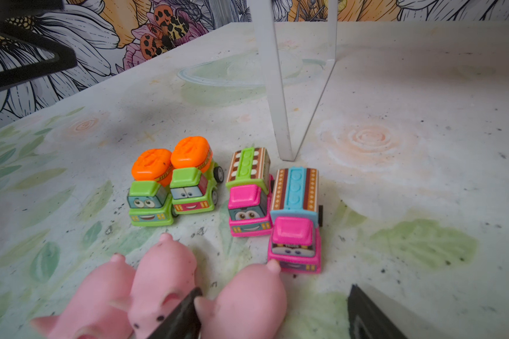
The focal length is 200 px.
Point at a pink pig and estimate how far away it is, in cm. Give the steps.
Position in the image: (241, 319)
Opposite edges: (196, 311), (286, 303)
Span in pixels = sqrt((286 - 196)^2 + (311 - 303)^2) = 90 px
Actual span: about 3.9 cm
Distance from the camera = focal length * actual span / span in pixels = 200 * 3.9 / 90 = 8.7 cm
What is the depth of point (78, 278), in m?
0.134
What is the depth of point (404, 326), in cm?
9.0
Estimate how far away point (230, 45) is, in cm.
42.8
